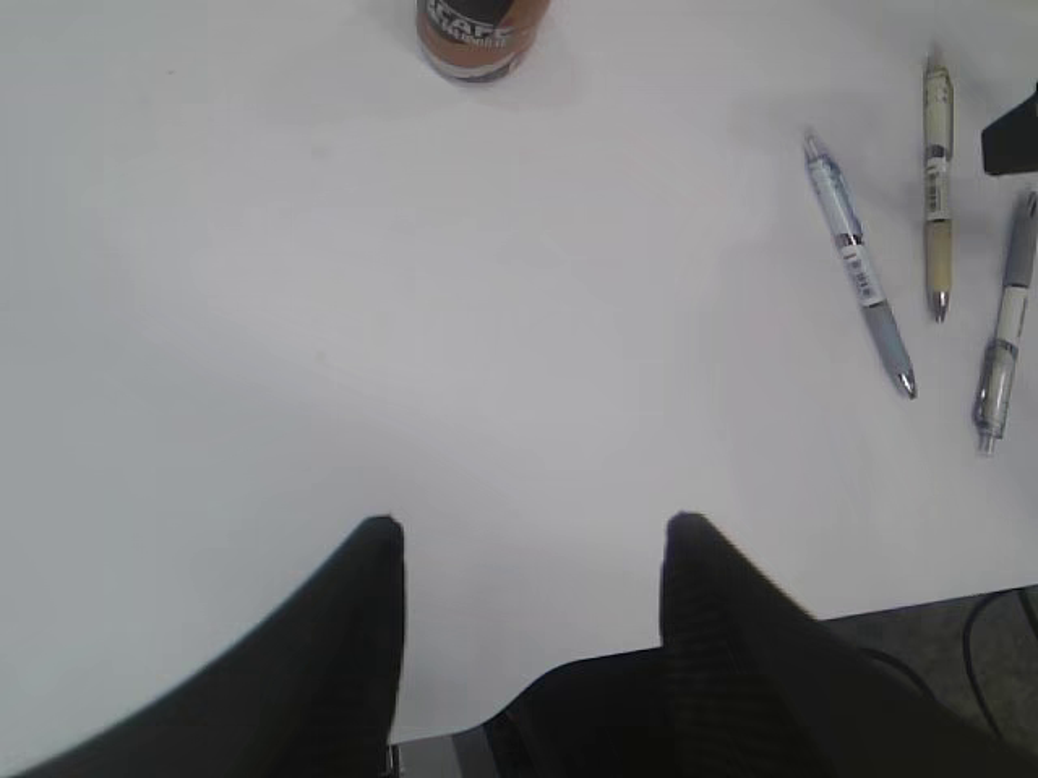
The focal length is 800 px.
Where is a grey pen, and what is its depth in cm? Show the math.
Location: (827, 177)
Edges: (810, 131), (905, 393)
Apparent span = sqrt((905 - 810)**2 + (393 - 131)**2) = 279 px
Physical span ~ 15.2 cm
Depth = focal length * physical span / apparent span = 800 * 15.2 / 279 = 43.6 cm
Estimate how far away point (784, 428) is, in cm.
43.0
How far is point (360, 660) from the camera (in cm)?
9.3
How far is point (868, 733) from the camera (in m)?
0.066
